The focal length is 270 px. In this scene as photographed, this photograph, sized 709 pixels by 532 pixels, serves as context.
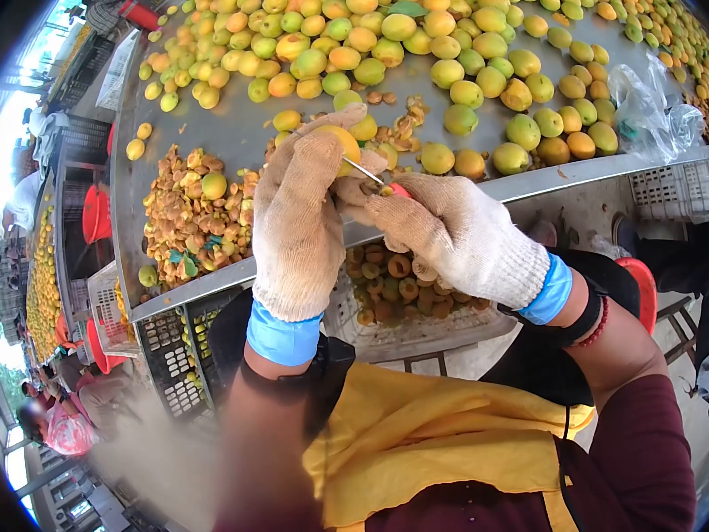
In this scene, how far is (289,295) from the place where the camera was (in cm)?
18.5

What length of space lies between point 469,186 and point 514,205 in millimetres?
615

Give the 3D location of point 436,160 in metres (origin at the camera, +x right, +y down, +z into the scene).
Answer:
(0.092, -0.122, 0.285)

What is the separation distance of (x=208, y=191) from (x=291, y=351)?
311mm

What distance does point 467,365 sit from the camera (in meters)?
0.71

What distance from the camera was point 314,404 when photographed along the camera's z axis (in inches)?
9.68

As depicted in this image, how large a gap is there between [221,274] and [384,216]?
27.5 centimetres

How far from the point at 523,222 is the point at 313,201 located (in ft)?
2.30

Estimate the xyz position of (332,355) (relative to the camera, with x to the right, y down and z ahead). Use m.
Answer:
(-0.023, 0.087, 0.257)

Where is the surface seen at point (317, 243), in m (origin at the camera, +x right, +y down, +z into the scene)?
(-0.024, -0.014, 0.174)

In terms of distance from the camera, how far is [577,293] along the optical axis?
0.16 metres

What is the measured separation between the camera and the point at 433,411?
0.957 ft

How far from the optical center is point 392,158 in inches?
12.66

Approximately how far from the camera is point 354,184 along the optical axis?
0.651 feet

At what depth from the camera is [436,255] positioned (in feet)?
0.57

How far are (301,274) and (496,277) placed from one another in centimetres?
13.2

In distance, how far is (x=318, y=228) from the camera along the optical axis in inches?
6.77

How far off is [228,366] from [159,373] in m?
0.78
